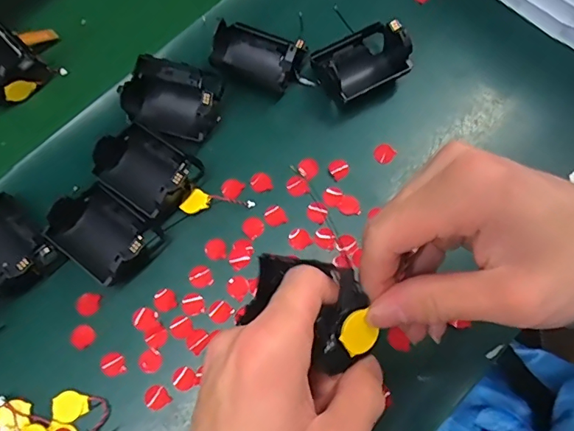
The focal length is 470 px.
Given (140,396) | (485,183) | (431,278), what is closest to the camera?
(485,183)

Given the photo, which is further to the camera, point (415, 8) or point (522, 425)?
point (415, 8)

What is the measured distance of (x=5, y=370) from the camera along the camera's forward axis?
1.079 ft

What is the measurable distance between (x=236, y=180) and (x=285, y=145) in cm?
5.0

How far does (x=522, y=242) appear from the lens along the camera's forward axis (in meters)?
0.181

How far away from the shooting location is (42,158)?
371 mm

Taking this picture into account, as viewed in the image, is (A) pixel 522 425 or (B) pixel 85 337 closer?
(B) pixel 85 337

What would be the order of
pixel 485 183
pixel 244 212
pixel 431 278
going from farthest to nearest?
pixel 244 212 → pixel 431 278 → pixel 485 183

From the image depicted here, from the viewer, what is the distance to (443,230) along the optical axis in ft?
0.611

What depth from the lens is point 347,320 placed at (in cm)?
21.2

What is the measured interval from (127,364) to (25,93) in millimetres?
245

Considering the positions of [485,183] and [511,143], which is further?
[511,143]

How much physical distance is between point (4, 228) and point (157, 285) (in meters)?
0.120

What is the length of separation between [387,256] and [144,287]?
0.212m

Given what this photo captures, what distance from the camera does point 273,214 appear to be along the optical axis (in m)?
0.367

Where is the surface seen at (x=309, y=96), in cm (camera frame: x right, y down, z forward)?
(1.9, -10.1, 39.7)

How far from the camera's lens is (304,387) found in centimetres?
16.9

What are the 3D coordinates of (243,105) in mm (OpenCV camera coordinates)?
(-36, -91, 390)

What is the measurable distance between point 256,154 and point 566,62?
0.933 ft

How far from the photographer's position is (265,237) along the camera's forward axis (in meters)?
0.361

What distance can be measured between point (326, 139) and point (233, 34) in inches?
4.77

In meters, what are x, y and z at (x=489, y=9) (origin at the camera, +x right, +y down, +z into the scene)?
(0.185, -0.188, 0.430)

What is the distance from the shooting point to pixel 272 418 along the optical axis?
0.532 feet
